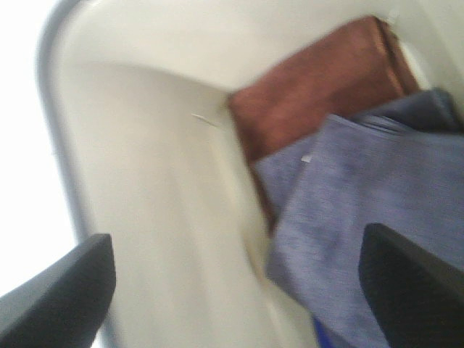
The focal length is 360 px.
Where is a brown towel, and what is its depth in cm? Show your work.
Location: (318, 86)
Edges: (236, 121), (399, 49)
Size in pixels = √((399 - 236)² + (121 - 49)²) = 178 px
True size ≈ 16.1 cm
Distance = focal length · true size / size in pixels = 360 · 16.1 / 178 = 32.6 cm
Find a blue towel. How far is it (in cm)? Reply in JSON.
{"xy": [362, 188], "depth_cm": 28.3}
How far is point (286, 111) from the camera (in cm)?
34.7
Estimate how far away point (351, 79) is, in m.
0.32
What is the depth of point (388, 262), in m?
0.10
